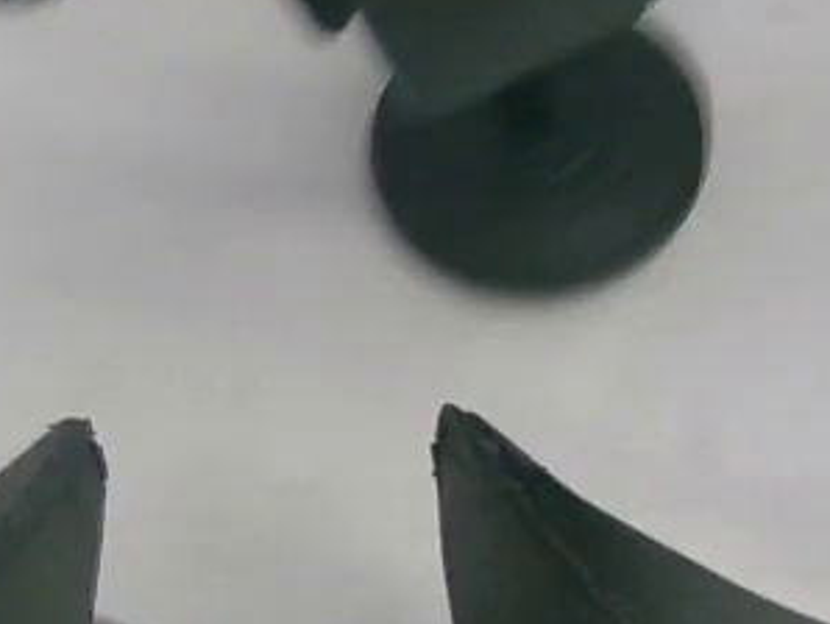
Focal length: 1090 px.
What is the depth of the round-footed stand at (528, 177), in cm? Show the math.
Real size ~ 10.5 cm
Edges: (389, 212), (705, 133)
Size in the image = sqrt((705 - 389)**2 + (212 - 133)**2) = 326 px
Depth = focal length * real size / size in the image = 1090 * 10.5 / 326 = 35.1 cm
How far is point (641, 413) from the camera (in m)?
0.34
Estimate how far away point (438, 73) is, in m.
0.25
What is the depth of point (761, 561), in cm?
32.5
